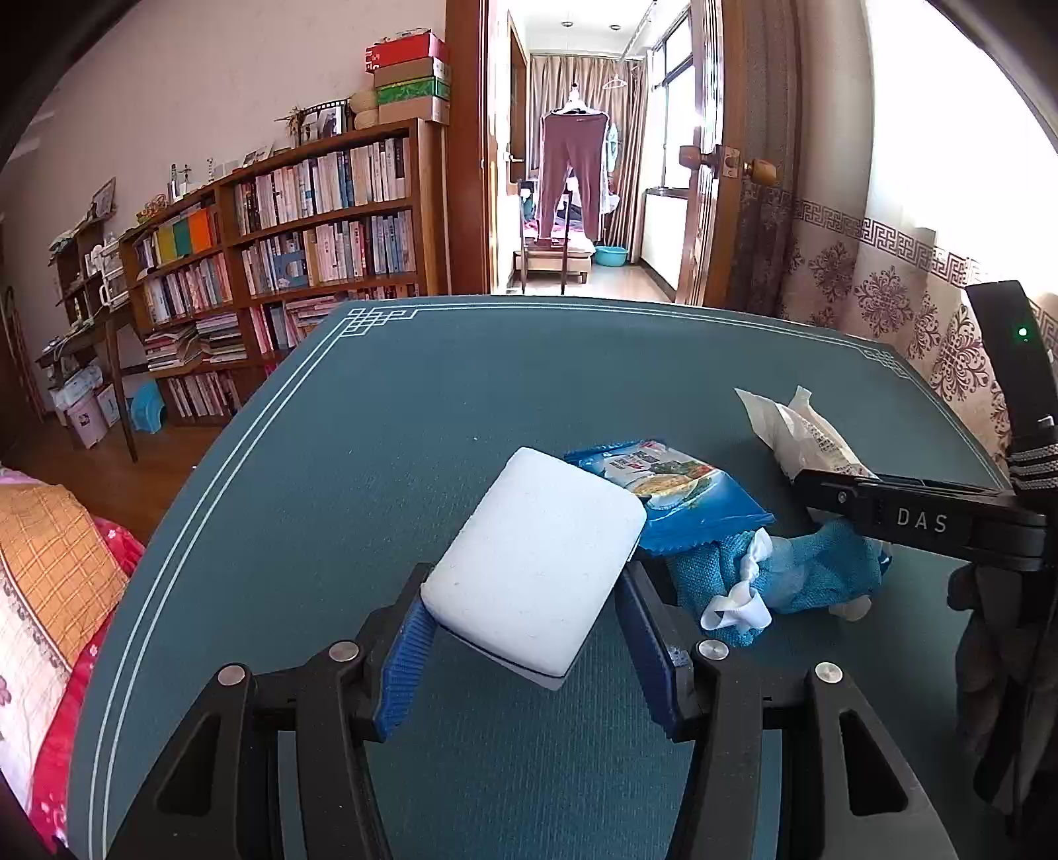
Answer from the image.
**Question:** The white sponge seen at (523, 580) — how wide is it in reality?
**Answer:** Around 43 millimetres.

**Question:** What is the Euclidean distance between the blue packet seen at (692, 500) and the blue cloth seen at (832, 565)?
**Answer:** Around 74 millimetres.

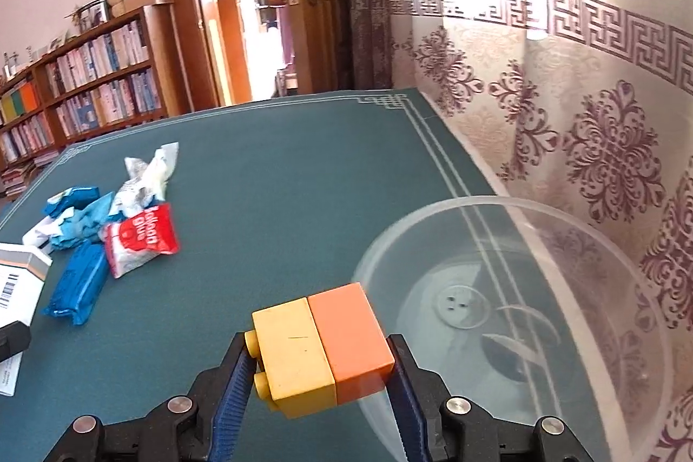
**Question:** The block seen at (360, 357) — how wide is it in reality?
**Answer:** Around 18 millimetres.

**Question:** What is the Euclidean distance between the block seen at (360, 357) and the blue wrapper seen at (80, 284)?
**Answer:** Around 258 millimetres.

